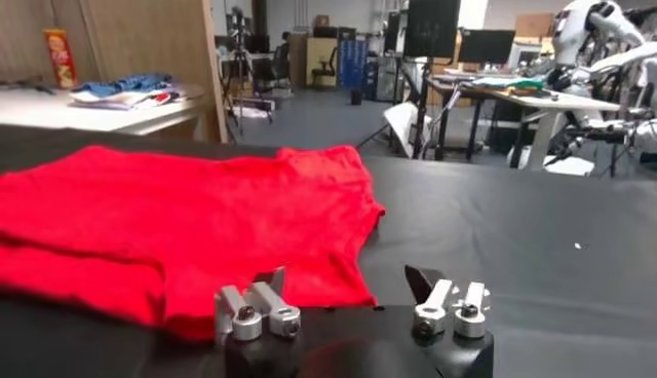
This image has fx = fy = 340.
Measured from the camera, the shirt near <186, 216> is 38 cm away.
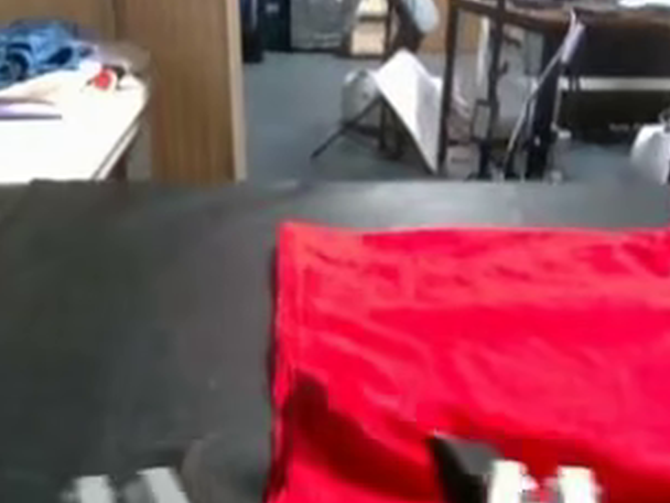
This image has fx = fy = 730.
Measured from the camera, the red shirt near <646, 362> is 36 cm away.
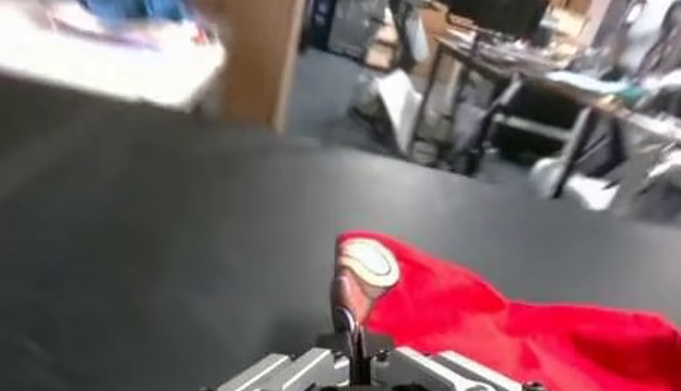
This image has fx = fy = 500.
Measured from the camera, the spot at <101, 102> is 54 cm away.
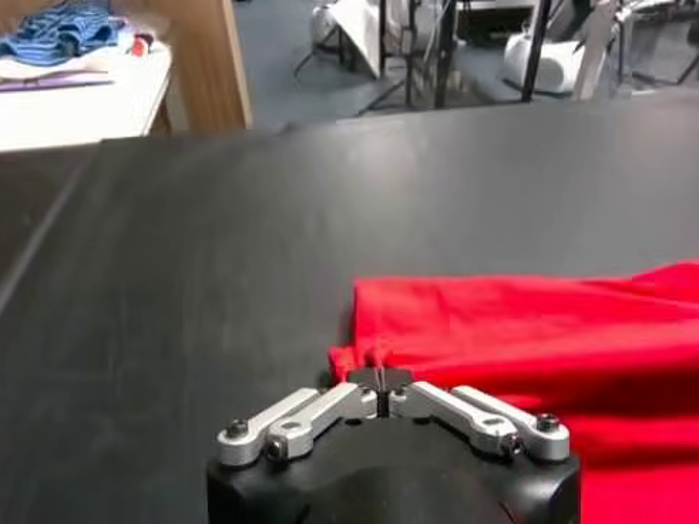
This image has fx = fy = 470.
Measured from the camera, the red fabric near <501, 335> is 30 cm away.
